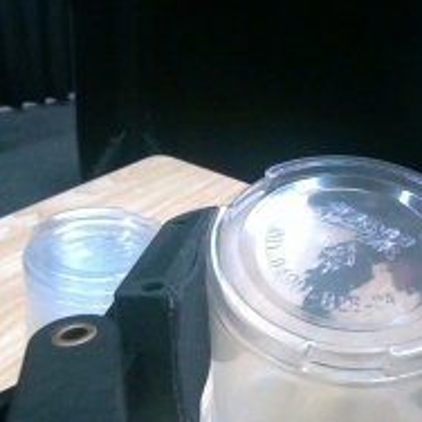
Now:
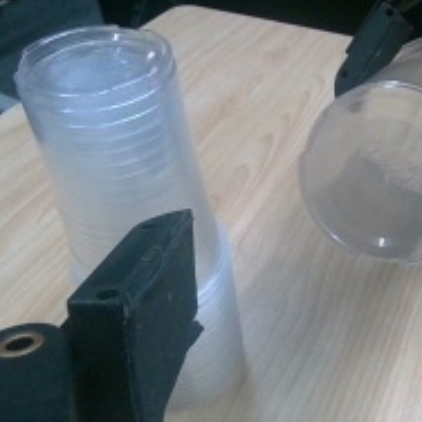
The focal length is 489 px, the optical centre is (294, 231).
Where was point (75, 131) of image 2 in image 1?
[70, 306]
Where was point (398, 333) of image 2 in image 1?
out of view
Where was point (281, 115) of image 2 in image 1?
hidden
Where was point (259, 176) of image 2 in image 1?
hidden
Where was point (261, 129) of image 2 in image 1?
hidden
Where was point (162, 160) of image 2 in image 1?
hidden
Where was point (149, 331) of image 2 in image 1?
on the gripper
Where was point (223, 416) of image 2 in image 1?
out of view
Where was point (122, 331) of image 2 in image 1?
on the gripper
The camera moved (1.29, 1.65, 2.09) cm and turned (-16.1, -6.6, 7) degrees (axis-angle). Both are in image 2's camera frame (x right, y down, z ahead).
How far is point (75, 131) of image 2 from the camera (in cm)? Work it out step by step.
In image 1: (70, 306)
Lens distortion: small
Corrected for the turn = (70, 306) rotated by (16.1, 6.6, -7) degrees = (139, 190)
Disparity in x = 139 - 75 = 64 px
Pixels from centre = 139 - 294 = -155 px
Depth = (focal length * move right - pixels from centre * move ahead) / disparity = (489 * 1.29 - (-155) * 2.09) / 64 = (630.81 - (-323.95)) / 64 = 954.76 / 64 = 14.9 cm
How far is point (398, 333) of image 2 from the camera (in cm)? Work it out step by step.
In image 1: out of view, so can't triangulate
Estimated depth ~ 29.7 cm
